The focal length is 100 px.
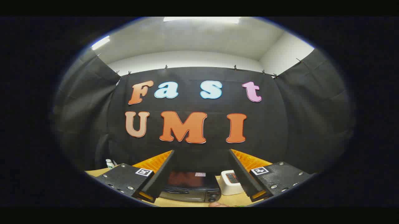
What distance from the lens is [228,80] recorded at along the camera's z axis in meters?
0.93

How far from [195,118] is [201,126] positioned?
93 millimetres

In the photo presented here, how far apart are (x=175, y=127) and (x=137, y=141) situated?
1.297 ft

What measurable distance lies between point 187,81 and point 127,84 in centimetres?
75.3

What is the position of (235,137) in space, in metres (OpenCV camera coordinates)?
(0.264, 0.194, 0.778)

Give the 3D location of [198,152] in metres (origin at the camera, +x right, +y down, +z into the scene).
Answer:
(-0.033, 0.318, 0.738)

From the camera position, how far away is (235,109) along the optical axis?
843mm

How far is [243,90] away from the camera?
900 millimetres

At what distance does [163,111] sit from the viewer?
2.698 feet

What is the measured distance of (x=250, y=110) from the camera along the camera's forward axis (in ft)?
2.77

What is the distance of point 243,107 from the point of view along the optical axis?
85.2 centimetres

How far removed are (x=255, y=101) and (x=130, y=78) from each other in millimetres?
1427

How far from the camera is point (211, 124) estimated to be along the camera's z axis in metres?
0.80

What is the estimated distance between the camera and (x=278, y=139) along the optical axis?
0.78m

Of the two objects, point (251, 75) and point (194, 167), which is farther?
point (251, 75)
